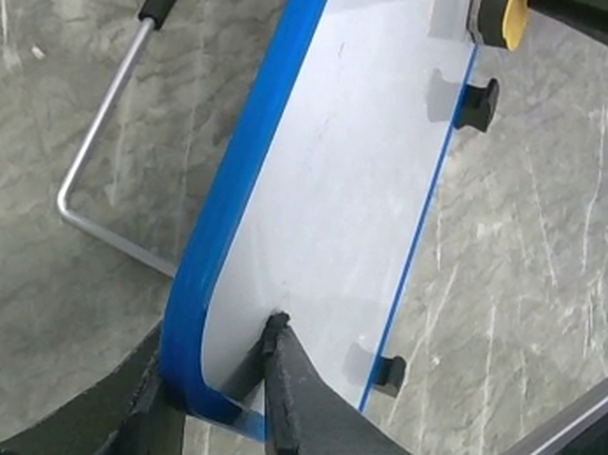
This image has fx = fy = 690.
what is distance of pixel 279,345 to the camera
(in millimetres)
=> 131 mm or so.
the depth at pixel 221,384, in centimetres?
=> Approximately 10 cm.
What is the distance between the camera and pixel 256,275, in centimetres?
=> It's roughly 13 cm from the lens.
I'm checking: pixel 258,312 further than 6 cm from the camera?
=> Yep.
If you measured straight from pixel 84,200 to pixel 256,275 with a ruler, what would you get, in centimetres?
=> Around 14 cm.
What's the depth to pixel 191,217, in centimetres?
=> Approximately 28 cm.
